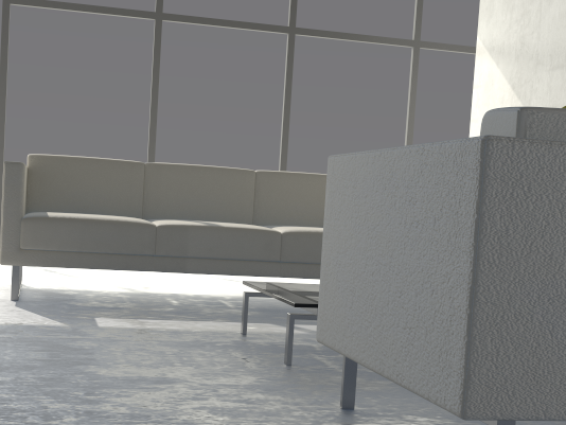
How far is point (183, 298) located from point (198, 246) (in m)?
0.49

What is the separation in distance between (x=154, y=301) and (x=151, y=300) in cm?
4

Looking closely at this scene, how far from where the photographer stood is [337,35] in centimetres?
696

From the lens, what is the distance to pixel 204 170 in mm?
4756

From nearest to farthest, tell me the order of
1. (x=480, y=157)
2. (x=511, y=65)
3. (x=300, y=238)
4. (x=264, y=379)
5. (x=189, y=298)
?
(x=480, y=157) < (x=264, y=379) < (x=300, y=238) < (x=189, y=298) < (x=511, y=65)

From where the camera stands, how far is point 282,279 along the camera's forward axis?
244 inches

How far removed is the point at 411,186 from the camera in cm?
169

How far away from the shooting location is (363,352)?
1.88m

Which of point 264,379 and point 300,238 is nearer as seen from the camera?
point 264,379

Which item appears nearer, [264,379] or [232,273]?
[264,379]

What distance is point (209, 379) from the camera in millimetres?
2459

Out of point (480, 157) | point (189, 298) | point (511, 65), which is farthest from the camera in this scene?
point (511, 65)

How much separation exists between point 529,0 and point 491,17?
1.54 ft

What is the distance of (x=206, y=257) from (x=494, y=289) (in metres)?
2.80

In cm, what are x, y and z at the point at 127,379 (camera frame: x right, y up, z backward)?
(-40, -43, -238)

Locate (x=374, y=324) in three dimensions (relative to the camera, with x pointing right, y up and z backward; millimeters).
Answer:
(179, -220, -1827)

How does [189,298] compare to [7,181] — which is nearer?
[7,181]

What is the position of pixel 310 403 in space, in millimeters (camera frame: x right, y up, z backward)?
(65, -460, -2243)

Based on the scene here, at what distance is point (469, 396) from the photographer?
1.44 metres

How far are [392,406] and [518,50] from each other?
3755mm

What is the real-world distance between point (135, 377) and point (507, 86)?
3.86 meters

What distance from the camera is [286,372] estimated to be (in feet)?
8.69

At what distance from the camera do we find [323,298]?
85.0 inches
